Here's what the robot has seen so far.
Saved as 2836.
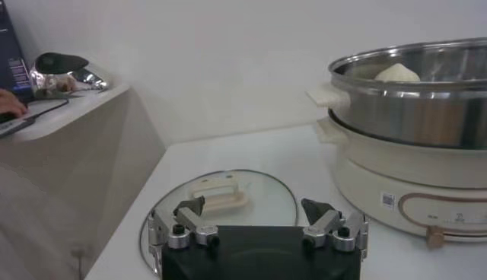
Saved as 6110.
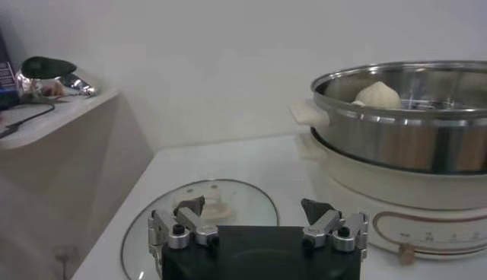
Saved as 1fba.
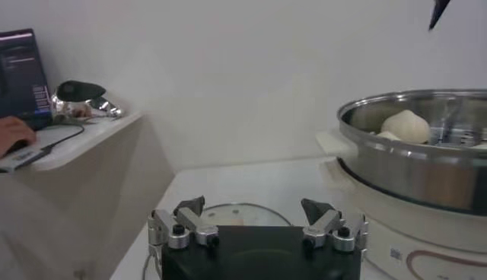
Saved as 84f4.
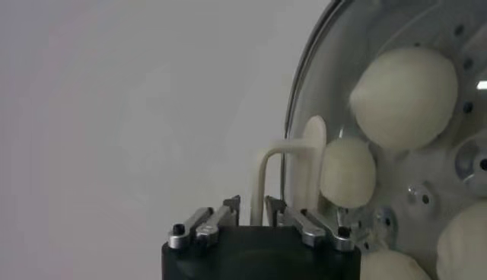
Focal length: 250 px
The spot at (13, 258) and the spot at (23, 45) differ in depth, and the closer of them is the spot at (23, 45).
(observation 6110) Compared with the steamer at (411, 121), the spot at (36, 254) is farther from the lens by 28.6 inches.
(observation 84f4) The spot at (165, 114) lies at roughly 18.6 inches from the camera.
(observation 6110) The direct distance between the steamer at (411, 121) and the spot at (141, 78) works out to 26.1 inches.
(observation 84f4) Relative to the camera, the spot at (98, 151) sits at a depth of 18.6 inches.
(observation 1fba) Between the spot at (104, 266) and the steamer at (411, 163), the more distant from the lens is the spot at (104, 266).
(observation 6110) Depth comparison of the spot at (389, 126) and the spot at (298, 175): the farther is the spot at (298, 175).
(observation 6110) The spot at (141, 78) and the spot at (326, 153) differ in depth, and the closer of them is the spot at (326, 153).
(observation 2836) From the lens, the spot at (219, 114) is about 29.6 inches away.
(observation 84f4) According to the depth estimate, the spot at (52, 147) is 18.2 inches from the camera.
